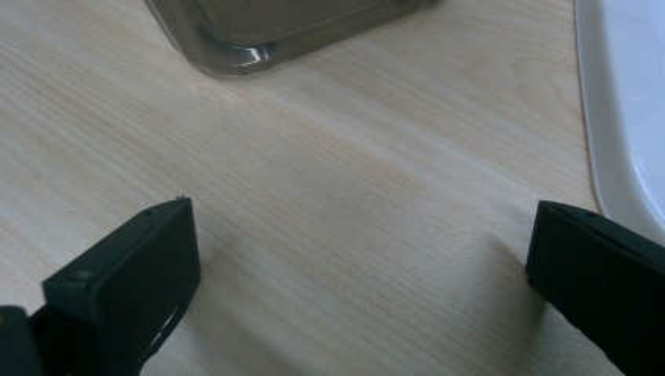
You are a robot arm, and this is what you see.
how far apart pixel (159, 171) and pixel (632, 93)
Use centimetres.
As the crow flies, pixel (159, 171) to pixel (632, 93) is 15.7 centimetres.
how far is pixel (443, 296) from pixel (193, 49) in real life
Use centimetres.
The distance of pixel (193, 49) from pixel (443, 296) is about 12.1 centimetres.
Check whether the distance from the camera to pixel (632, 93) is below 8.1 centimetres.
No.
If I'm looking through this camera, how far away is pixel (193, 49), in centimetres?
From where the picture was taken, pixel (193, 49) is about 12.7 centimetres away.
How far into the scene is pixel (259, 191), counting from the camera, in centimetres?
From the viewpoint of this photo, pixel (259, 191) is 10.8 centimetres away.
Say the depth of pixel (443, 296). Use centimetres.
The camera's distance to pixel (443, 296) comes out to 9.4 centimetres.
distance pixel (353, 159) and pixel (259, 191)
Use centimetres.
Pixel (353, 159) and pixel (259, 191) sit about 3.2 centimetres from each other.
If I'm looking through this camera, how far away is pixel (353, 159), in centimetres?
From the viewpoint of this photo, pixel (353, 159) is 11.4 centimetres away.
